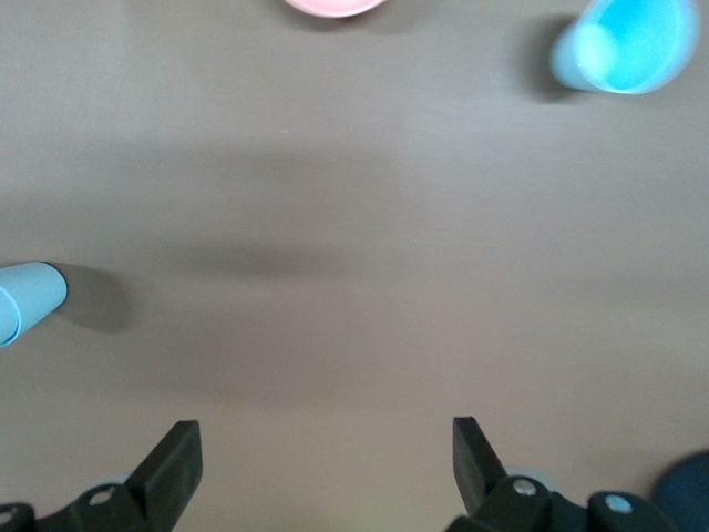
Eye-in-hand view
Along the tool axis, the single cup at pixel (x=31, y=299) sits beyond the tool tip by 276 millimeters.
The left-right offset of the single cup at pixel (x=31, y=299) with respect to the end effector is 321 millimeters to the left.
